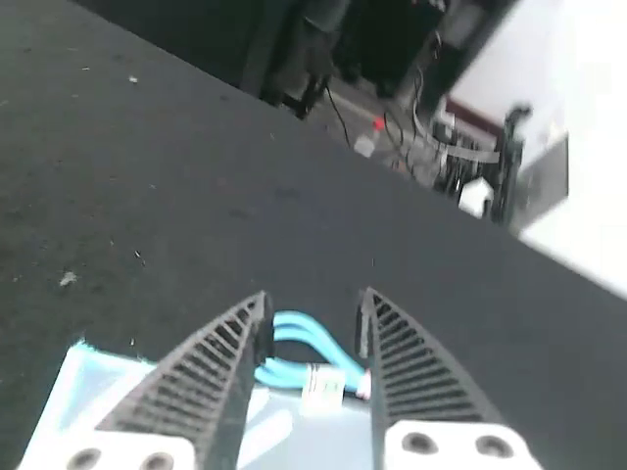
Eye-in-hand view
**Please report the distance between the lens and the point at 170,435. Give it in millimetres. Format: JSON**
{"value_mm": 78}

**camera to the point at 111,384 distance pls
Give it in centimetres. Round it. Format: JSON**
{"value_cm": 27}

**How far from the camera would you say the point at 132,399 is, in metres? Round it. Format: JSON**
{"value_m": 0.08}

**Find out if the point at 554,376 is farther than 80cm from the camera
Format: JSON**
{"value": false}

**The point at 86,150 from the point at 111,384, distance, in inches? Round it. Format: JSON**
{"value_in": 7}

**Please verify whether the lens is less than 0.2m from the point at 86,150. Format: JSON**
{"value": false}

